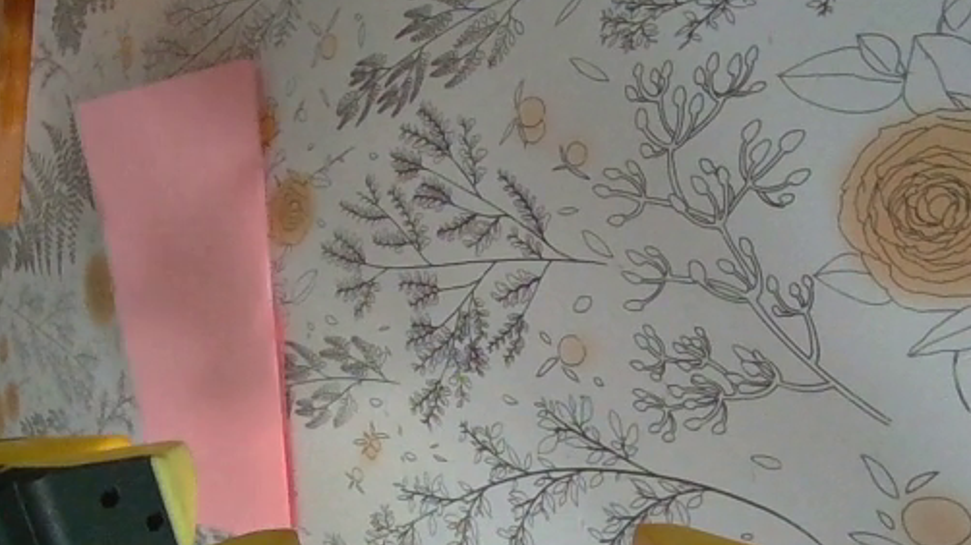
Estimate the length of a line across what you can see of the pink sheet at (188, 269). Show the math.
Actual span ≈ 21.0 cm
Edge pixels: (165, 83), (221, 526)
Span in the image = √((221 - 165)² + (526 - 83)²) = 447 px
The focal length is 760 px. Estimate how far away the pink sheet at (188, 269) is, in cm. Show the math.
Distance from the camera = focal length · actual span / span in the image = 760 · 21.0 / 447 = 35.7 cm
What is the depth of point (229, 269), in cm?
33.1
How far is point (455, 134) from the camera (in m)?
0.240
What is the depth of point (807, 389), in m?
0.171
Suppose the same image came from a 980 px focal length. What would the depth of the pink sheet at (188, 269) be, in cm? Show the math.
Distance from the camera = focal length · actual span / span in the image = 980 · 21.0 / 447 = 46.0 cm
